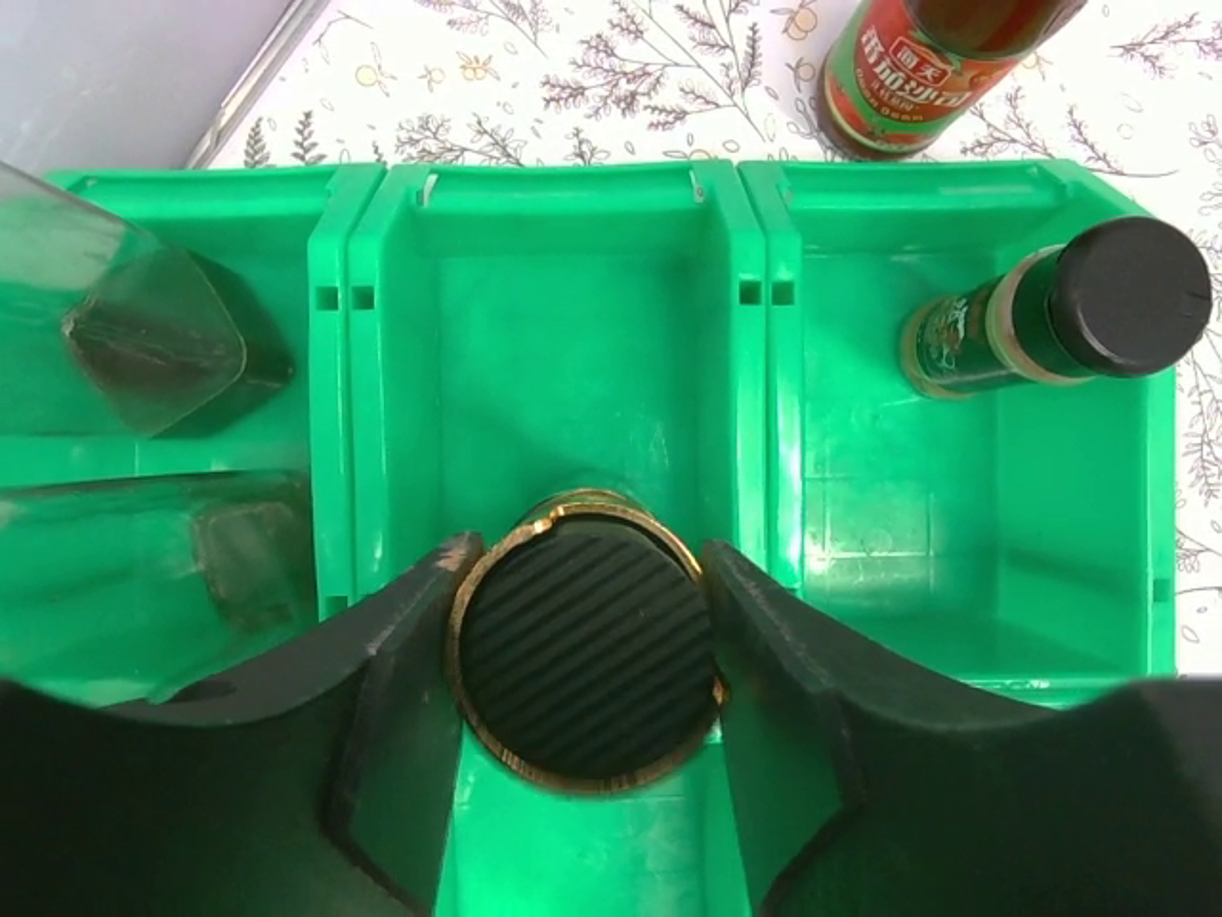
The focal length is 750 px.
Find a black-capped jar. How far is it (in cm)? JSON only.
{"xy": [1110, 304], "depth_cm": 18.6}
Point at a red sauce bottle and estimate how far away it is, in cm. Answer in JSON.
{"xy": [909, 65], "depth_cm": 22.5}
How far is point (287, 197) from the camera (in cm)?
25.4
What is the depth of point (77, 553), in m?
0.23
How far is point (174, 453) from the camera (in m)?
0.29
